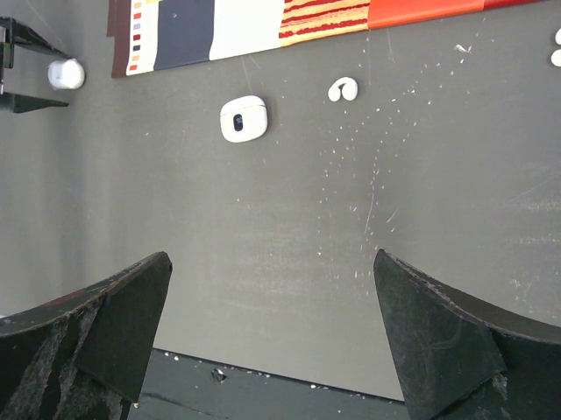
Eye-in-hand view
[request] Is the small curved white earbud at 343,88 less than 6 inches away from where the picture was taken? Return a boolean.
[reply] False
[request] So how far is the small curved white earbud at 343,88 from the surface at 113,176, in inches? Number only.
[reply] 13.5
[request] does the surface at 344,140 exceed 30 inches in distance from the camera
Return a boolean.
[reply] False
[request] Distance of the white charging case at 243,118 from the lens, in inches? Number only.
[reply] 14.0
[request] Tell me how far into the scene the surface at 476,132 sits, measured from the camera. Use inches. Number only.
[reply] 11.1
[request] Can you see whether the surface at 447,315 or the surface at 113,176 is farther from the camera?
[reply] surface at 113,176
[request] Need depth of the surface at 223,259 from the camera. Use inches. Number only.
[reply] 15.8
